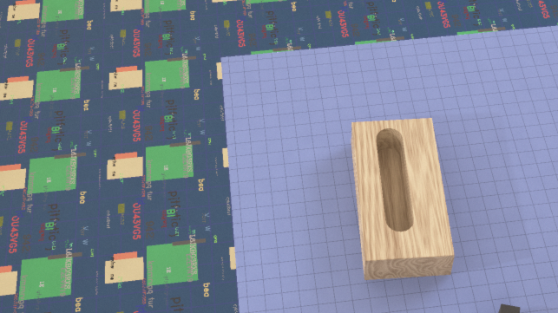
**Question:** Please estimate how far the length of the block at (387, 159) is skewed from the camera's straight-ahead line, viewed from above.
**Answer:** about 2°

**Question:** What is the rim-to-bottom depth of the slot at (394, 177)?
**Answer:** about 3.8 centimeters

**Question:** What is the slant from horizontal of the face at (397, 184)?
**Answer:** about 0°

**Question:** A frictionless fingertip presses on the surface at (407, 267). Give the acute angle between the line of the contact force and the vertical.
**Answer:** about 90°

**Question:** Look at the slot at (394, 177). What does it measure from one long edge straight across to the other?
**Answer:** about 2.9 centimeters

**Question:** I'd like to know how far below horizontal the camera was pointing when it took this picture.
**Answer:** about 55°

